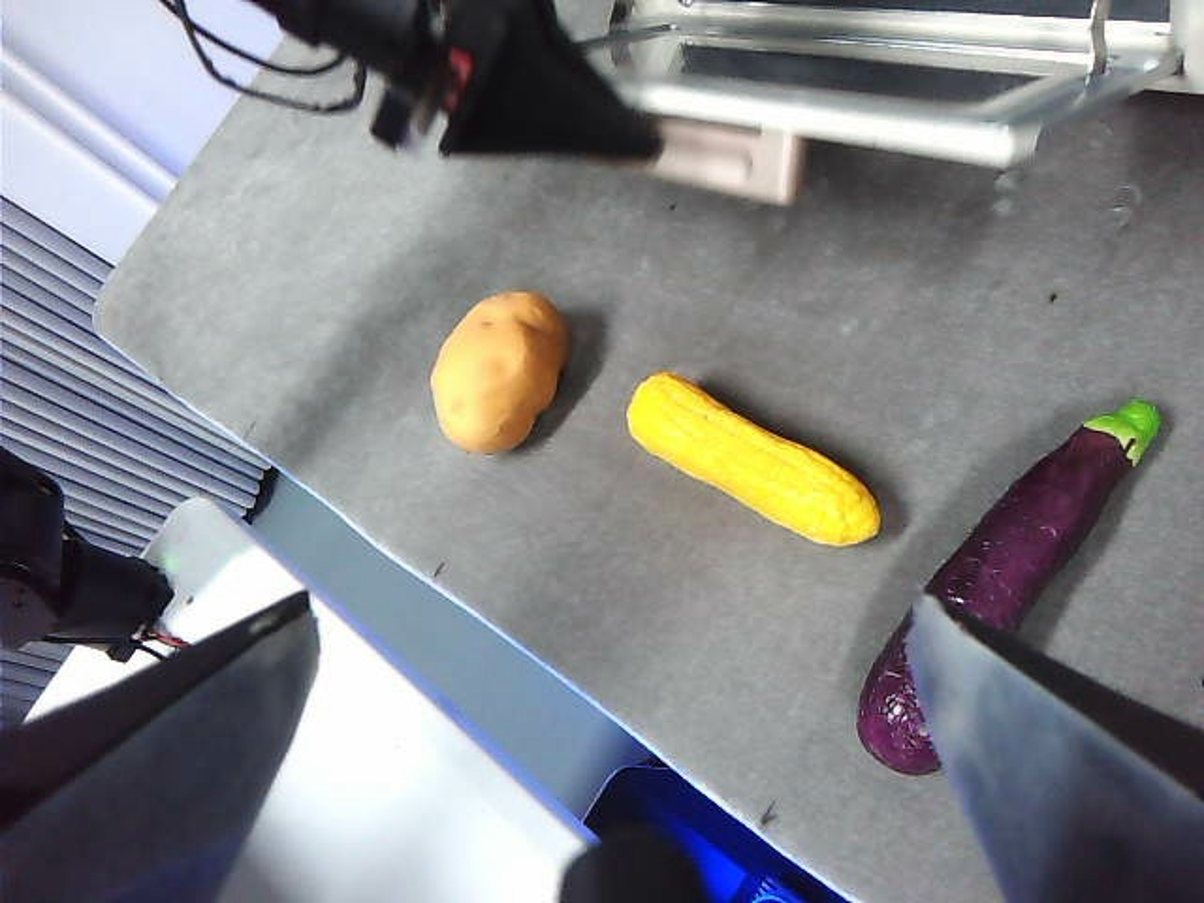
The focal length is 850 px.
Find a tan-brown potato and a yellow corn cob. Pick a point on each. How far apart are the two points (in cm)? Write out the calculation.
Tan-brown potato: pixel (499, 369), depth ≈ 43.2 cm
Yellow corn cob: pixel (751, 458), depth ≈ 36.1 cm
Difference in the image plane ≈ 12.5 cm
Depth difference = 43.2 - 36.1 = 7.1 cm
Distance = sqrt(difference in the image plane^2 + depth difference^2) = sqrt(12.5^2 + 7.1^2) = 14.4 cm
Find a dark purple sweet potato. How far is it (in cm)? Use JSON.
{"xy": [1007, 567], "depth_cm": 29.9}
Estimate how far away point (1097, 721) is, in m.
0.092
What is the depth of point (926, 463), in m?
0.360
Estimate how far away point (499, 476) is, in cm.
46.8
